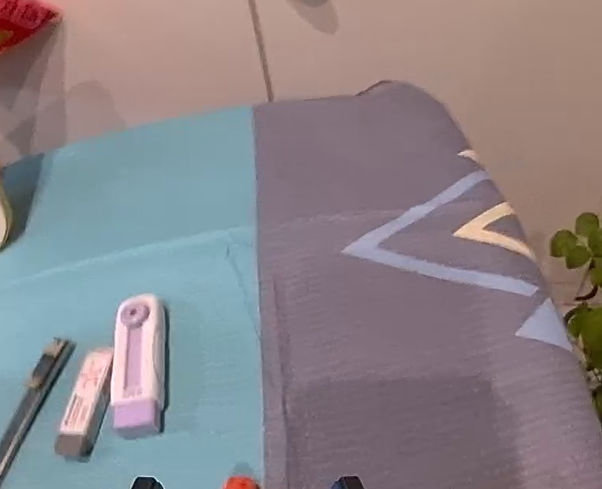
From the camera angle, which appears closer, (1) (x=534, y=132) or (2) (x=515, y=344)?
(2) (x=515, y=344)

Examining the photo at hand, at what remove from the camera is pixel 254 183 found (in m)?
0.328

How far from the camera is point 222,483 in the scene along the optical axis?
0.175 metres

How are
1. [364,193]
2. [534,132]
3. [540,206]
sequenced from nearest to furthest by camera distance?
[364,193] → [534,132] → [540,206]

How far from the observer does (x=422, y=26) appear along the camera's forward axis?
0.538m

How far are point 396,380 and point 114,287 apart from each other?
16.8cm

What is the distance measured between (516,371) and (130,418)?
0.176m

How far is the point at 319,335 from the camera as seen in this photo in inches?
8.97

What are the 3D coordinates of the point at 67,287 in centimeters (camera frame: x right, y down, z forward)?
(-14.3, 2.1, 27.4)

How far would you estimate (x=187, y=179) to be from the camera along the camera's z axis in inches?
13.53

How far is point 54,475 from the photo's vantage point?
0.596 feet

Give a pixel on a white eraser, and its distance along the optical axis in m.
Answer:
[85,406], 0.198 m

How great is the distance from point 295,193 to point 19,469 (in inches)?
9.00

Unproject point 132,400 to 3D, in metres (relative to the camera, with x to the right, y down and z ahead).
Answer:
(-0.074, 0.067, 0.195)

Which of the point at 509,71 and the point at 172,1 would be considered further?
the point at 509,71

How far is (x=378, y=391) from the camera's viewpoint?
0.202m

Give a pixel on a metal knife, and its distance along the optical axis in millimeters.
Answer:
(19, 433), 199 millimeters

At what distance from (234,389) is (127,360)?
0.053 metres

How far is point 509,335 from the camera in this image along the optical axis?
0.217m
